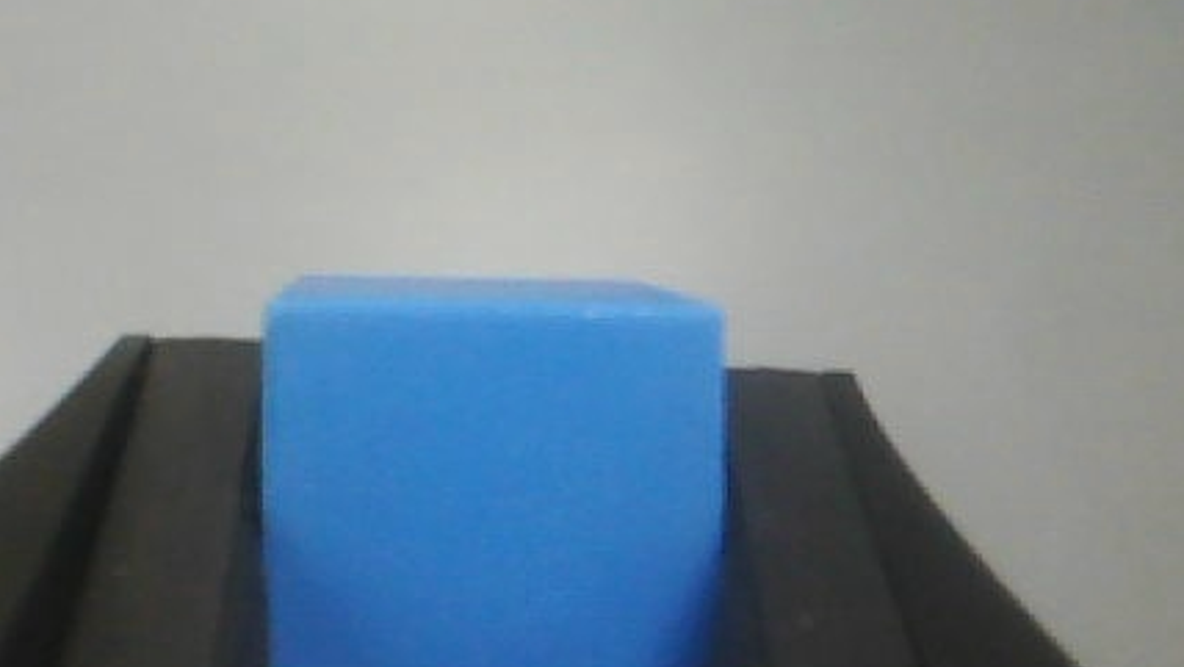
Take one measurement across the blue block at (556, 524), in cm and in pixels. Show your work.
True size ≈ 3.8 cm
Opposite edges: (264, 524), (720, 524)
Apparent size = 720 - 264 = 456 px
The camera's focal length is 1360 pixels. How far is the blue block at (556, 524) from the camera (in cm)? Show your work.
Depth = focal length · true size / apparent size = 1360 · 3.8 / 456 = 11.3 cm
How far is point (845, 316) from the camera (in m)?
1.25
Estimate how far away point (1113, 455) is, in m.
1.17
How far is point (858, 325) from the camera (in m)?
1.24
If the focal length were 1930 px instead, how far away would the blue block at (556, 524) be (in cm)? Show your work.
Depth = focal length · true size / apparent size = 1930 · 3.8 / 456 = 16.1 cm
